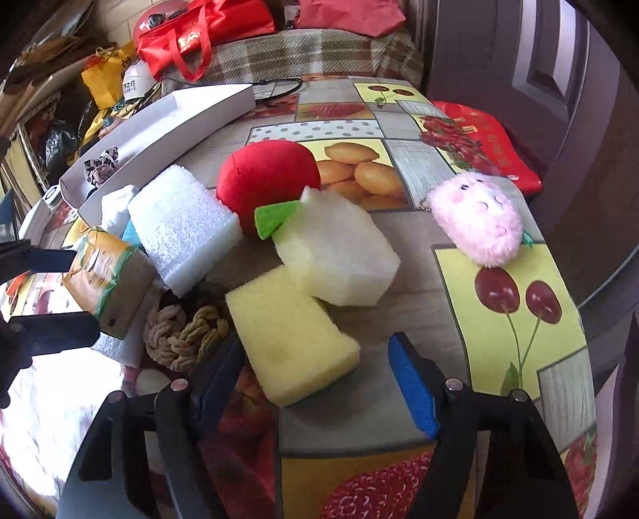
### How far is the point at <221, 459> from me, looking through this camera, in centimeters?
9.3 cm.

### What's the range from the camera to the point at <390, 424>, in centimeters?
10.1 cm.

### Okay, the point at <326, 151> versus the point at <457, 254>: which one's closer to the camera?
The point at <457, 254>.

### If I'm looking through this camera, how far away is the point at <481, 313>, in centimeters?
13.0 cm.

